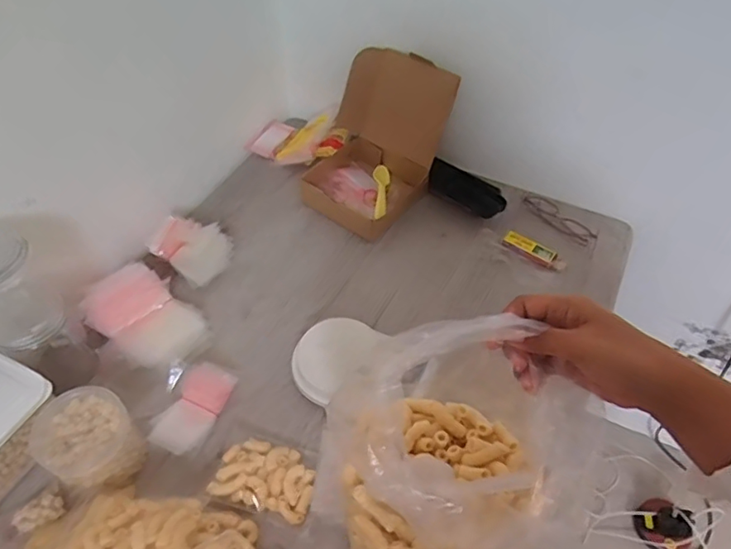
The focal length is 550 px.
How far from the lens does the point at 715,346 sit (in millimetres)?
1073

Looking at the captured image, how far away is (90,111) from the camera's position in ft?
2.818

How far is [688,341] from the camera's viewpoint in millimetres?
1095

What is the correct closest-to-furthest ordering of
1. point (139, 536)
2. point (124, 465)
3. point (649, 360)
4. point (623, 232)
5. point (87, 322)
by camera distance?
point (649, 360), point (139, 536), point (124, 465), point (87, 322), point (623, 232)

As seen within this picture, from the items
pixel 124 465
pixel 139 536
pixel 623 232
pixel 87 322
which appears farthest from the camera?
pixel 623 232

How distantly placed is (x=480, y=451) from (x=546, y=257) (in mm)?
459

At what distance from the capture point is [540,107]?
2.692ft

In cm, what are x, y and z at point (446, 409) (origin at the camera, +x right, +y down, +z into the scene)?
(7.7, 12.7, 52.0)

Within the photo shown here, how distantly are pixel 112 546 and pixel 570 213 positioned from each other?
2.657 feet

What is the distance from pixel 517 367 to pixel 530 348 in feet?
0.061

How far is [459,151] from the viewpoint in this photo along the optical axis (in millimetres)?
996

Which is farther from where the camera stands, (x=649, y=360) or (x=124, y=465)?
(x=124, y=465)

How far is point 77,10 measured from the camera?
2.620ft

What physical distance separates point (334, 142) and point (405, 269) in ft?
0.946

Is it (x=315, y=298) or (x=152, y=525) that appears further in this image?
(x=315, y=298)

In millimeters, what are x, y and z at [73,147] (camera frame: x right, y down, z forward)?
(-451, -196, 853)

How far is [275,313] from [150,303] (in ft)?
0.569

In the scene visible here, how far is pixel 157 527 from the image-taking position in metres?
0.552

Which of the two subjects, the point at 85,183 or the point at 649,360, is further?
the point at 85,183

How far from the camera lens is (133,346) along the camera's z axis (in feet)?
2.404

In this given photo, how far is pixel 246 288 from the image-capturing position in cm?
81.6

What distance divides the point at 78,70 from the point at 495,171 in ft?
2.297

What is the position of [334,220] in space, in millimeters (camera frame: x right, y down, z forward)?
(-51, -89, 906)
